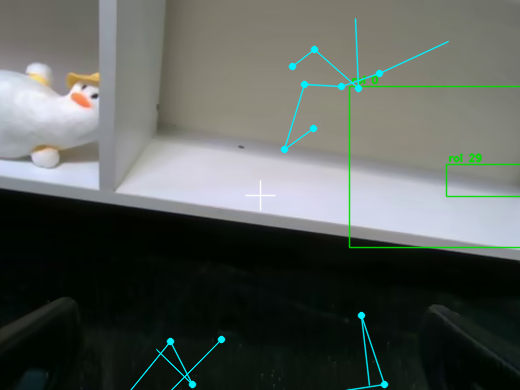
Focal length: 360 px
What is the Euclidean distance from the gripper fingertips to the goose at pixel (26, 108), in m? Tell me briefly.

Approximately 0.301 m.

